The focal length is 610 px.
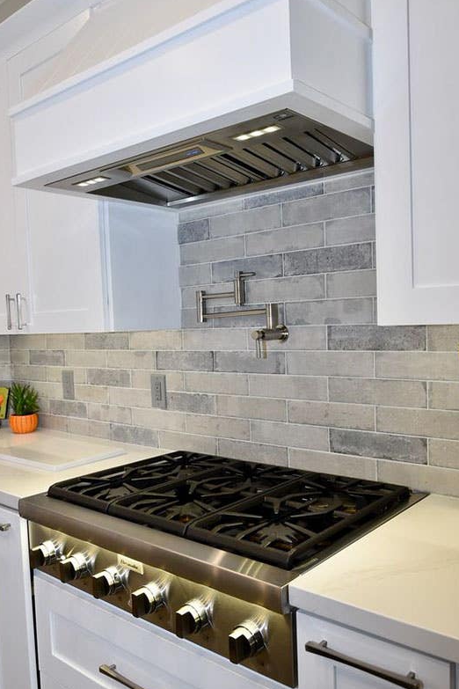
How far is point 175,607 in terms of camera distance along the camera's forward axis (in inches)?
56.7

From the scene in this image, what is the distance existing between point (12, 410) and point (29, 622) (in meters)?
1.50

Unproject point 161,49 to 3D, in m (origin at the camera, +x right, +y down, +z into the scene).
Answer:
(-0.16, -0.71, 1.46)

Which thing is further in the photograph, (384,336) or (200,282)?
(200,282)

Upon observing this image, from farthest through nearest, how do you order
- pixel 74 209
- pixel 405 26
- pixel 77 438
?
pixel 77 438 → pixel 74 209 → pixel 405 26

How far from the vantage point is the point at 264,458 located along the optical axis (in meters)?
2.13

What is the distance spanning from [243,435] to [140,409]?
1.85 feet

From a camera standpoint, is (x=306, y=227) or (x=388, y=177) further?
(x=306, y=227)

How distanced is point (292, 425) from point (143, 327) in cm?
64

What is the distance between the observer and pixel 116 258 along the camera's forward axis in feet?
6.95

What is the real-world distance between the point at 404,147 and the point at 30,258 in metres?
1.61

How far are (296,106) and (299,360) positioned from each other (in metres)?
0.90

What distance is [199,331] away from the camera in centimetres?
230

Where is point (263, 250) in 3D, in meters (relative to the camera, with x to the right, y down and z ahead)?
(0.12, -0.32, 2.08)

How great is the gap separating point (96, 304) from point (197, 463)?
2.17 feet

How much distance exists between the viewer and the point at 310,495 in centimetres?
170

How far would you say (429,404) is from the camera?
171 cm

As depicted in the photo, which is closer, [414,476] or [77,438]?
[414,476]

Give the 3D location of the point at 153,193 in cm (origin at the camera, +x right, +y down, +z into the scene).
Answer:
(-27, -53, 214)

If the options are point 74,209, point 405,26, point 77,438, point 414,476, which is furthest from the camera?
point 77,438

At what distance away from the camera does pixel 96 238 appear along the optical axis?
2104mm

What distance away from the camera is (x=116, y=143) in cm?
156

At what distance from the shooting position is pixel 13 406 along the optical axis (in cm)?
302
